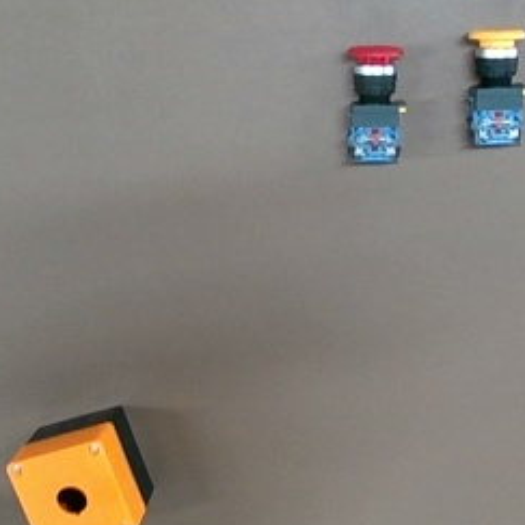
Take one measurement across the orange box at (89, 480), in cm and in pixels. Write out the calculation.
Physical span ≈ 8.8 cm
Endpoints: (23, 507), (142, 460)
Span in the image = √((142 - 23)² + (507 - 460)²) = 128 px
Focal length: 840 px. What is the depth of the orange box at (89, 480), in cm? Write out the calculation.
Depth = focal length × physical span / span in the image = 840 × 8.8 / 128 = 57.8 cm
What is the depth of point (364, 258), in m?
0.618
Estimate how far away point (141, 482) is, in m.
0.637
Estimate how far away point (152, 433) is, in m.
0.649
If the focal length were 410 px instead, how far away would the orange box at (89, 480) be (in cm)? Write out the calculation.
Depth = focal length × physical span / span in the image = 410 × 8.8 / 128 = 28.2 cm
